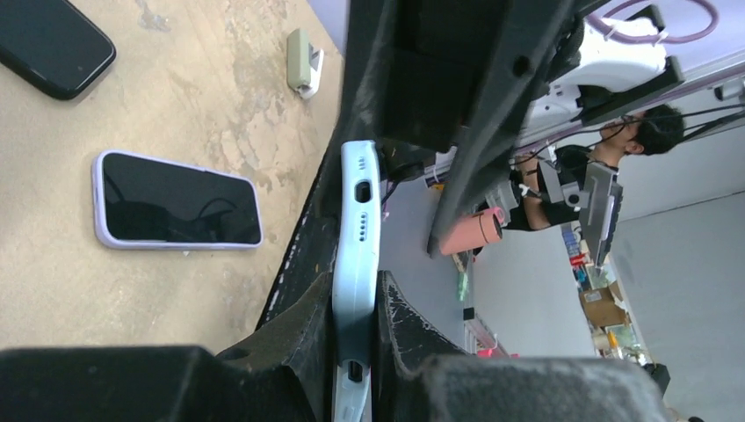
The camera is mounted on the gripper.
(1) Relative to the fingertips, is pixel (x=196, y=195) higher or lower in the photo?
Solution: Higher
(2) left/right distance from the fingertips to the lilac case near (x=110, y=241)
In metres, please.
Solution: 0.179 m left
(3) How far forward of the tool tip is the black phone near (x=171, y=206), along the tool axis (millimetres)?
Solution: 132 mm
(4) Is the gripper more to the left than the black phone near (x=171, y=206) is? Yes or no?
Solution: No
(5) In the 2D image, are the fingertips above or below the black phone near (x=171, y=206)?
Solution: Below
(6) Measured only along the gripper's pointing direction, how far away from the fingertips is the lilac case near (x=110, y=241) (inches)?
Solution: 3.2 in
